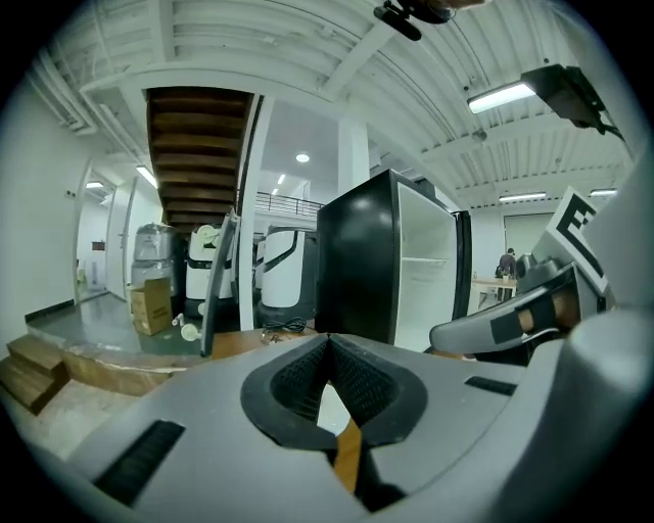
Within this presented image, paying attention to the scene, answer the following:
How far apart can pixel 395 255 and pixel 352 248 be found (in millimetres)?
155

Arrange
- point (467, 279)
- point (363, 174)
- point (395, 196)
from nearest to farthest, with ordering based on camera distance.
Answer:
point (395, 196)
point (467, 279)
point (363, 174)

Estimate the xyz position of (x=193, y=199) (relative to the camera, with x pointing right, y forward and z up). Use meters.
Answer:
(-2.704, 2.404, 1.214)

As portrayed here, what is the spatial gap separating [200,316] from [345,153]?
2.941 metres

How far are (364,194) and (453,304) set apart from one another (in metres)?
0.646

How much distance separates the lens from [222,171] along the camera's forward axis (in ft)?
7.430

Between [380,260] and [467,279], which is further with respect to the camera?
[467,279]

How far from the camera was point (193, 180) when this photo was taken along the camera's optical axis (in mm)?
2086

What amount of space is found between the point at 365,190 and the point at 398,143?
320.0 centimetres

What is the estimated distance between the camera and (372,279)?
14.84 inches

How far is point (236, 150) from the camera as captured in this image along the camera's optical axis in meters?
2.029

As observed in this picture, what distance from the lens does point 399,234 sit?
0.320 metres

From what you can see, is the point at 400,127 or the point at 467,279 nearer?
the point at 467,279

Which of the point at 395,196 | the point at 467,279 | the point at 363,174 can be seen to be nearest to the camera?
the point at 395,196

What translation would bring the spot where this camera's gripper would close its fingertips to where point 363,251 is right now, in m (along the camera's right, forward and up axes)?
(0.086, 0.300, 0.076)

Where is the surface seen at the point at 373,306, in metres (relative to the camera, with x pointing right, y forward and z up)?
(0.113, 0.370, -0.118)

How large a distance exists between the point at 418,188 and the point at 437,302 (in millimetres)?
533

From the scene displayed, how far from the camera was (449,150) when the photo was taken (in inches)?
98.71

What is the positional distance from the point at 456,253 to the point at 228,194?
356.4 cm

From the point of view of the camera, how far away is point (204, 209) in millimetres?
2607

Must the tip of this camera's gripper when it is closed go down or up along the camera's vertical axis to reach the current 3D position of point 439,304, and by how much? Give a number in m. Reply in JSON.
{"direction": "down", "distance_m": 0.157}

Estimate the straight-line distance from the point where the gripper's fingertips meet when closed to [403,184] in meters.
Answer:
0.389

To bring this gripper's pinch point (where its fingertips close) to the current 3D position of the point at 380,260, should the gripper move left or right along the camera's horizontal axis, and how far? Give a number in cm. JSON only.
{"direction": "right", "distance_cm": 11.5}

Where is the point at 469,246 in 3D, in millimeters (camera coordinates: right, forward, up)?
(645, 561, 61)

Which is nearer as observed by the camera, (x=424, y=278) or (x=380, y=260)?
(x=380, y=260)

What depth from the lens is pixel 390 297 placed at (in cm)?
32.2

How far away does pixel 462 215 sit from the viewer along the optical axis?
1.836 ft
